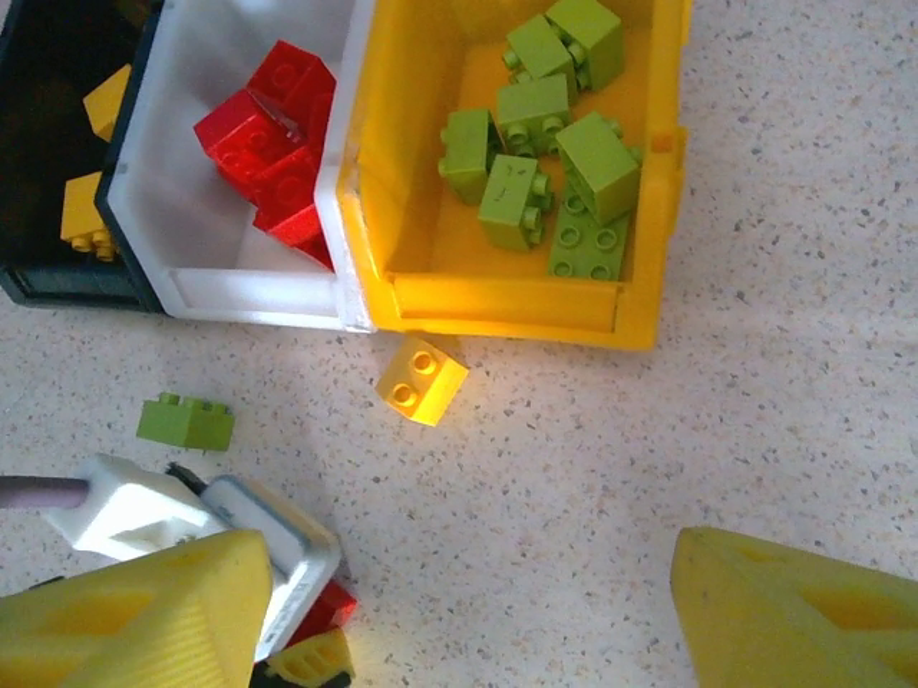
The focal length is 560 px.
Would a coin placed midway between the green lego at (187, 420) and the yellow lego at (422, 380) be on the left of the yellow lego at (422, 380) in the photo? Answer: Yes
Want the green lego at (187, 420) farther from the image centre? Push it from which side, left or right? Answer: Right
With 12 o'clock as straight ahead, which is closer to the direction of the white bin at (244, 294) for a viewer at the camera looking where it looks: 3 o'clock or 9 o'clock? Answer: 9 o'clock
Which half of the picture would contain the part of the white bin at (244, 294), right or left, after a flip that keeps the top and bottom edges where they are? Answer: Right
